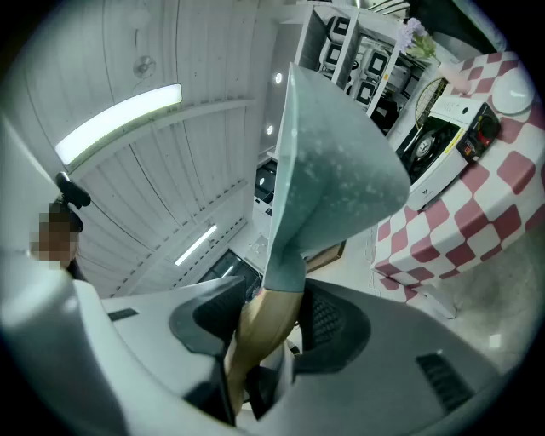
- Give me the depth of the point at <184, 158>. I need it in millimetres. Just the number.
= 1594
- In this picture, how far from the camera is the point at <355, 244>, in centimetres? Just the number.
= 218.6
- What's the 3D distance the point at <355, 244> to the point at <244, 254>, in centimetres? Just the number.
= 331.8
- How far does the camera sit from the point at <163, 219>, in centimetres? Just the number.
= 181.4
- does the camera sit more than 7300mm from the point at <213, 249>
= no
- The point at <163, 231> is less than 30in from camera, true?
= no
